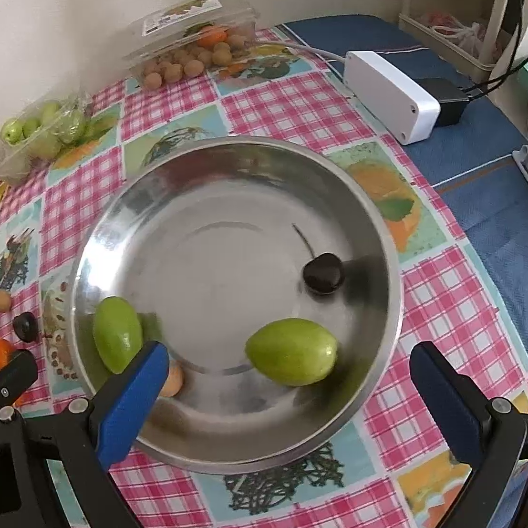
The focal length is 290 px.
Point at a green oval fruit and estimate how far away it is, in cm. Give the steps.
Position in the image: (295, 351)
Opposite edges: (283, 384), (298, 318)
Span in pixels = sqrt((298 - 283)^2 + (384 - 318)^2) = 68 px
Actual span ≈ 3.8 cm
Distance from the camera = focal length * actual span / span in pixels = 290 * 3.8 / 68 = 16.2 cm
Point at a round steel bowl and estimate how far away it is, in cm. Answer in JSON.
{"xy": [205, 241], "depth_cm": 21.6}
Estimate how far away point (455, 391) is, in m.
0.070
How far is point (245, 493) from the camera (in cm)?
14.2
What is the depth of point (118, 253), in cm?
20.7
